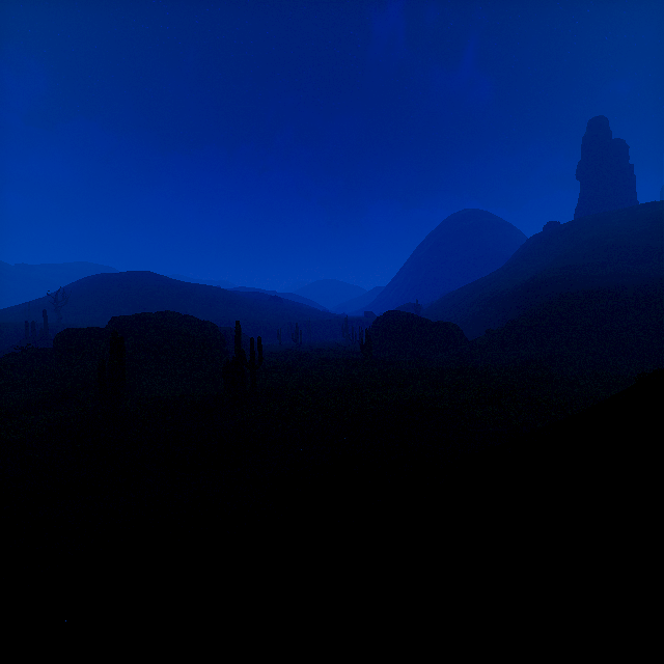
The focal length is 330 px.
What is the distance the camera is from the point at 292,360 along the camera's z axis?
33.1 m

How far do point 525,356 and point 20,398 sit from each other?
33.2 m

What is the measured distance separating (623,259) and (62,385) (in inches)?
2632

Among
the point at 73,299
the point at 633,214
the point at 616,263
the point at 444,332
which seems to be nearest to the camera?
the point at 444,332

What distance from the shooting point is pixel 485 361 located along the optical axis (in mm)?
27562

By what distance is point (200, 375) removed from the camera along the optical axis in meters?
22.2

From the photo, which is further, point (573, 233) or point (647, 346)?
point (573, 233)

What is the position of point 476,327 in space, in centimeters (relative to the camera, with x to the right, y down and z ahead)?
(2354, -76, 5400)

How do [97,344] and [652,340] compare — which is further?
[652,340]

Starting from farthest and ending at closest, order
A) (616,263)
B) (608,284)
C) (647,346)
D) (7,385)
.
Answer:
(616,263) > (608,284) > (647,346) > (7,385)

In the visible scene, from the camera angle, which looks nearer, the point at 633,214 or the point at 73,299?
the point at 633,214

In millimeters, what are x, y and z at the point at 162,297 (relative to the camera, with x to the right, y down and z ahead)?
(-38863, -7963, 76062)

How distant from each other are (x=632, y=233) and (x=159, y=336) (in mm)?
71634

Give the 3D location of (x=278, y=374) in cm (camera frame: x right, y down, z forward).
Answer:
(-390, 307, 2422)

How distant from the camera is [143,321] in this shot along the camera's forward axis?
2828 centimetres

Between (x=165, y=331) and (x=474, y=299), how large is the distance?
55178 millimetres

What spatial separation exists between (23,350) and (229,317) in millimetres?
51831

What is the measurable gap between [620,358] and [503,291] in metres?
33.7

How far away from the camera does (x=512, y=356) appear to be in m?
27.9

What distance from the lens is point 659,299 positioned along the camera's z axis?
32.7m

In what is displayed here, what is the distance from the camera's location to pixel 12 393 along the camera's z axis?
18.5m

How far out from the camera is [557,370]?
2217 centimetres

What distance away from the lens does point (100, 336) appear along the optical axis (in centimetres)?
2414
